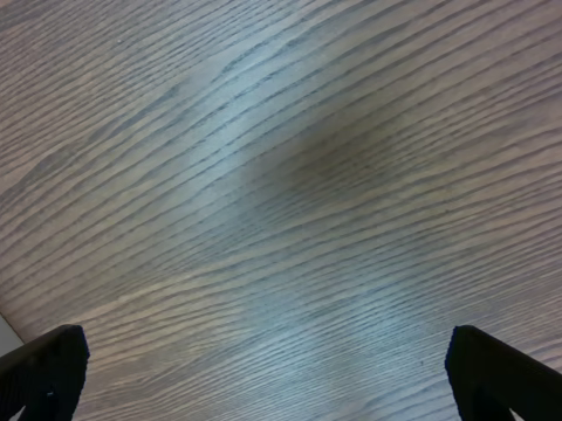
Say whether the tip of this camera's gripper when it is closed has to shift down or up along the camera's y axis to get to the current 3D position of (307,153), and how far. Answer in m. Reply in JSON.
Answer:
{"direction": "up", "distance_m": 0.073}

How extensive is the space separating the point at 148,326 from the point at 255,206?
5.31 inches

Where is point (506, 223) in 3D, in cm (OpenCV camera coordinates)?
(15.6, 0.9, 27.0)

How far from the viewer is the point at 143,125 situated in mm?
256

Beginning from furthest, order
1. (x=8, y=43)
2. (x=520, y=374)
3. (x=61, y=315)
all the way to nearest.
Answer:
(x=61, y=315)
(x=8, y=43)
(x=520, y=374)

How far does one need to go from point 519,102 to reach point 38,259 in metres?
0.360

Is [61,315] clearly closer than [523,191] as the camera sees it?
No

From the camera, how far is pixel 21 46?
24.3 centimetres

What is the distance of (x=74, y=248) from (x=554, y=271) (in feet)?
1.159

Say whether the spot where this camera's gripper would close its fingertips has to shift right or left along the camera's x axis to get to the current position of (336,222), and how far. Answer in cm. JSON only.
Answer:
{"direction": "right", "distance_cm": 4.4}

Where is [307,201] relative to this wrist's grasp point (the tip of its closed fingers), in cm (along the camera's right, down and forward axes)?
(2.3, -4.1, 17.4)

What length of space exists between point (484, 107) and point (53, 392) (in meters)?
0.268

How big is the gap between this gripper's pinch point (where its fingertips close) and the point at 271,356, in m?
0.225

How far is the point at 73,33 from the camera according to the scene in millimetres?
240

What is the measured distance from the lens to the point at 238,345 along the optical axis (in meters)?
0.302

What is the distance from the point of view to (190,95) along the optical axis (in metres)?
0.250

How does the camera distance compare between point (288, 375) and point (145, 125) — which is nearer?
point (145, 125)

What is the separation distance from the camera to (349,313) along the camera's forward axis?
0.292 metres

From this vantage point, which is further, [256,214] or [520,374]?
[256,214]

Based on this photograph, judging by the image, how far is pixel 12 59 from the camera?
0.246 m

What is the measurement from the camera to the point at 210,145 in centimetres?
25.9

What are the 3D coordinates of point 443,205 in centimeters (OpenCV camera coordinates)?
(11.1, -0.4, 26.7)

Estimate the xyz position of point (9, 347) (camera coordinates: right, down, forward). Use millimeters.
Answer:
(-219, 111, 294)

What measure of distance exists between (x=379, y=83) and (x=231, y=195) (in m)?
0.124

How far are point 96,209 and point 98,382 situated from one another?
15.6 centimetres

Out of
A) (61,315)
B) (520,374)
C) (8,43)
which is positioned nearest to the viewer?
(520,374)

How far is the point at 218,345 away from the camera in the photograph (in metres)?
0.303
